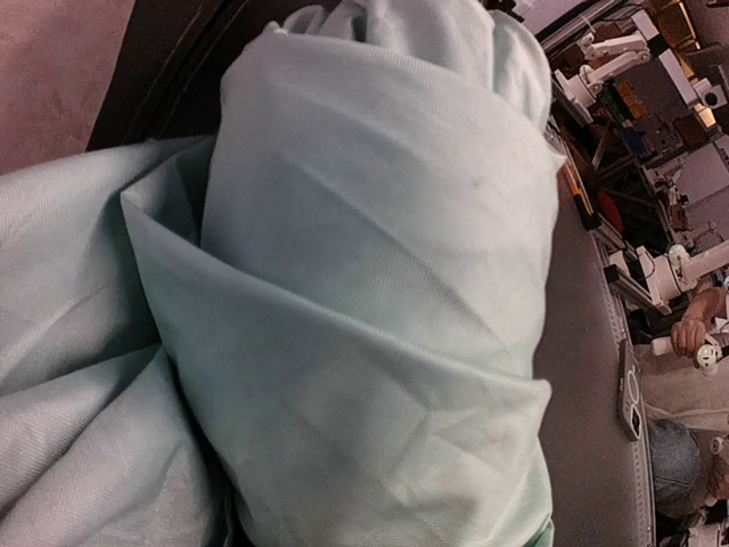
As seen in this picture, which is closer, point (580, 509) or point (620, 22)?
point (580, 509)

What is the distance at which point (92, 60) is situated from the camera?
188 mm

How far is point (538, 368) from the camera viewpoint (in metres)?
0.360

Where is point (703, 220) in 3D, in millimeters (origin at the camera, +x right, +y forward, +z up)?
(2579, 2298, 411)

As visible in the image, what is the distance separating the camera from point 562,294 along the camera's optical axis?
463mm

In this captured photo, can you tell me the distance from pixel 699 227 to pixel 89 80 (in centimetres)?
346.2

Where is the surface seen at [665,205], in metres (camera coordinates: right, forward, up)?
(2.365, 2.532, 0.540)

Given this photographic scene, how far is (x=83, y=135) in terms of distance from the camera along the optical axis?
0.569 ft

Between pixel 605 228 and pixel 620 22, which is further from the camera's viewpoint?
pixel 605 228

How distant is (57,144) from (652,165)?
3522mm

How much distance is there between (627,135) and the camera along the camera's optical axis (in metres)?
2.808

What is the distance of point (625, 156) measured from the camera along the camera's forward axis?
8.940ft

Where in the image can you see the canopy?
(365, 295)

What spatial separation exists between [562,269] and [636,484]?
0.353 m

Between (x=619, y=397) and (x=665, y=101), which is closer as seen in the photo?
(x=619, y=397)

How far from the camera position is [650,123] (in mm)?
2654

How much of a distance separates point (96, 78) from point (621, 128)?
3752 mm

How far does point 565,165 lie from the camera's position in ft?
2.266
